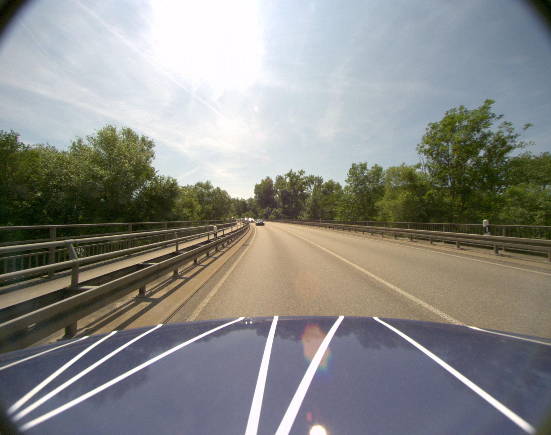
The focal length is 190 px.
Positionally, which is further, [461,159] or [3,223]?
[3,223]

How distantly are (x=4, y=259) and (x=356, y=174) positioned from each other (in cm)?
4066

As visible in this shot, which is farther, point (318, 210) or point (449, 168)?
point (318, 210)

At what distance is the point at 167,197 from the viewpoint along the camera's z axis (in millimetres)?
22368

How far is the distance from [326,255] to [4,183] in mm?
23118

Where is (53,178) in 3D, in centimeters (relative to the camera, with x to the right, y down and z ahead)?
(-1854, -346, 1610)

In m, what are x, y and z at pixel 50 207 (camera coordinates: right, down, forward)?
(-19.74, -1.04, 16.90)

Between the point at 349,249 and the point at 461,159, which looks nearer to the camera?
the point at 349,249

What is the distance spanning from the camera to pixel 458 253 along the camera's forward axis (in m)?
7.82

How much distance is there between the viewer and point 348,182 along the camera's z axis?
3478 cm

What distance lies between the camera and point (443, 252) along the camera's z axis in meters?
7.85

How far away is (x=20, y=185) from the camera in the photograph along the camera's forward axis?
1649 cm

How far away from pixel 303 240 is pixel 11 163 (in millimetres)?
23075

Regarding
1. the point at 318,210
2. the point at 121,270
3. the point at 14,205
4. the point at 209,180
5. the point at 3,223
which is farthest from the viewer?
the point at 318,210

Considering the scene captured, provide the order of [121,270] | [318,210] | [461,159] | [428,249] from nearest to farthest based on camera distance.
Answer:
[121,270], [428,249], [461,159], [318,210]

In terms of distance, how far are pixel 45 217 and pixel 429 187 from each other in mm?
33327

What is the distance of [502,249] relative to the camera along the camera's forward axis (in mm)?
6249

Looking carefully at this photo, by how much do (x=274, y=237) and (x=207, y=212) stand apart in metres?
39.9

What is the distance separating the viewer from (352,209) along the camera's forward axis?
36303mm

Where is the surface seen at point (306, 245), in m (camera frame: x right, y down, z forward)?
(1.79, 1.56, 11.62)

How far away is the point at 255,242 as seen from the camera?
531 inches

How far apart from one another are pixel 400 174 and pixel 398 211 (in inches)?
156

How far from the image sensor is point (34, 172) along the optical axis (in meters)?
16.1
